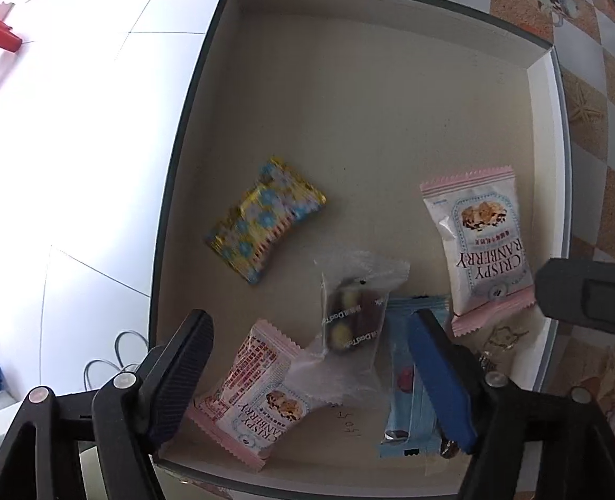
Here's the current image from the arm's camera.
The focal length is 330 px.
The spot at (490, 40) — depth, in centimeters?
15.0 centimeters
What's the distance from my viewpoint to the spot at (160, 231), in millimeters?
139 millimeters
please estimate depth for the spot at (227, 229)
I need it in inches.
6.5 inches
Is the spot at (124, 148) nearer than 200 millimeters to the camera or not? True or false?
False
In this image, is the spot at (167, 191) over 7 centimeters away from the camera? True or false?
True
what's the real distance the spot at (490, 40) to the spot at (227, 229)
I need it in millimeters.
199 millimeters
